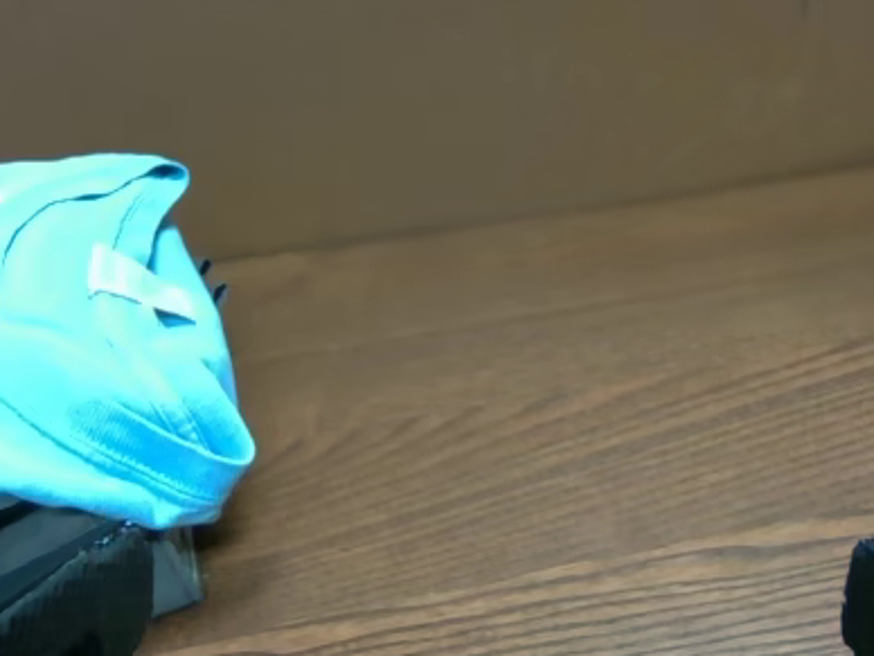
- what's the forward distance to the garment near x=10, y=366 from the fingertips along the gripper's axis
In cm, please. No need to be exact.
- 15 cm
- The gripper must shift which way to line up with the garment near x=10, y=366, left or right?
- Left
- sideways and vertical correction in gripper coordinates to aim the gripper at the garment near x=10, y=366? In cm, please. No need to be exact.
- Left by 18 cm; down by 6 cm
